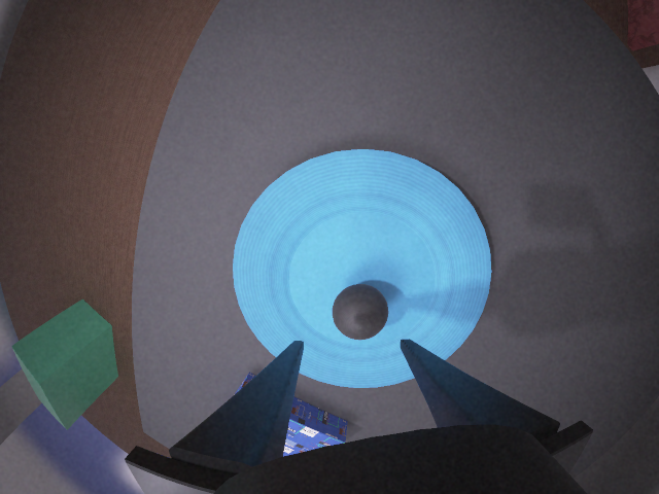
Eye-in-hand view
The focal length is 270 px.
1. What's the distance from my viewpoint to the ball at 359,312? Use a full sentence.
The ball at 359,312 appears at a camera distance of 16.0 cm.
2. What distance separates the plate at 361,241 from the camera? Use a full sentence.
The z-distance from the camera to the plate at 361,241 is 18.4 cm.
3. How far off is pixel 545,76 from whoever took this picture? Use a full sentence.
Pixel 545,76 has a depth from the camera of 12.9 cm.
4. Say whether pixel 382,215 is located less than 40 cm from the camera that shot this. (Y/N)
Y
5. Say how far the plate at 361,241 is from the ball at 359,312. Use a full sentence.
The direct distance between the plate at 361,241 and the ball at 359,312 works out to 5.0 cm.
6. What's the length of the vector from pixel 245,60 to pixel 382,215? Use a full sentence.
Pixel 245,60 and pixel 382,215 sit about 15.4 cm from each other.
